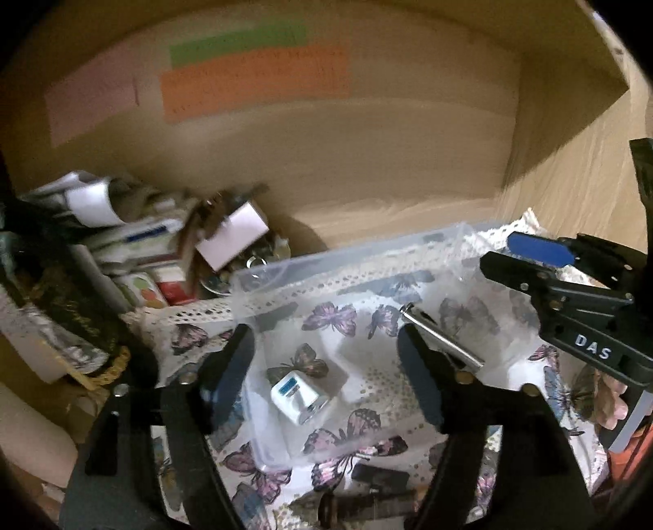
Pixel 498,209 vs pixel 364,163: how much deeper into the scene is the first (m)? Number only.
Answer:
0.105
Pixel 380,86 vs pixel 209,106: how much deeper into the scene is the first (m)? Number only.
Answer:
0.031
Say the depth of pixel 417,150. In m, please. Number only.
Answer:
0.303
I want to know how far pixel 364,163 is from pixel 417,150. In m, please. Number only.
Answer:
0.083
Estimate how far from the lens pixel 489,123 is. In m, please. Number only.
Answer:
0.291
Quick one: depth of pixel 383,147 (m)? Number only.
Answer:
0.290
